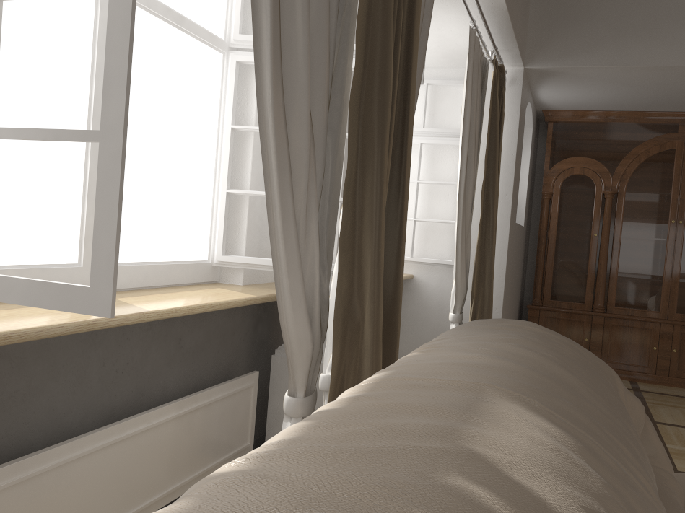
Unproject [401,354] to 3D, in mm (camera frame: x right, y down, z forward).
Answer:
(436, 723, 4706)

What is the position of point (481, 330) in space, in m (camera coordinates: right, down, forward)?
(0.28, 0.15, 1.28)

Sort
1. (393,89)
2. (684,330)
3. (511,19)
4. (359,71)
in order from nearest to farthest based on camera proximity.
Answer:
(359,71), (393,89), (511,19), (684,330)

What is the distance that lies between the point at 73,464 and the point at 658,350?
16.3ft

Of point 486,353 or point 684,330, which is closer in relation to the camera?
point 486,353

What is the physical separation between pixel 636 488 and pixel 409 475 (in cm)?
36

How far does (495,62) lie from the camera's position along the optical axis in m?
3.89

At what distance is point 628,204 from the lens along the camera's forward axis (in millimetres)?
5485

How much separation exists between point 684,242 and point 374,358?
4.63 metres

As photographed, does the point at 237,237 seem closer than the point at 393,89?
No

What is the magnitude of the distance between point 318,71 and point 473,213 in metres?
3.14

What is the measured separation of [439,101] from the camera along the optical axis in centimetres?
460

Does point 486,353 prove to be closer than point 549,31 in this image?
Yes

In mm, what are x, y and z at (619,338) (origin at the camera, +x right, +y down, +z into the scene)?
(2392, 710, 5486)

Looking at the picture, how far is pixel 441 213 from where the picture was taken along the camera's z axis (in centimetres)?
460

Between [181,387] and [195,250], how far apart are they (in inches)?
24.4

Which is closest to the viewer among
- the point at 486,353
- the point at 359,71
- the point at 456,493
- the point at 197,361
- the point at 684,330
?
the point at 456,493

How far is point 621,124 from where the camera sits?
5501mm

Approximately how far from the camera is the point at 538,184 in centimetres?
628

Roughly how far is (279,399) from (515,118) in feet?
8.78

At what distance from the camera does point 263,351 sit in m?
3.03

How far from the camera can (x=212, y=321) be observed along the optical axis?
8.46 ft

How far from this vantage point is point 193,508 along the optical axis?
41 cm
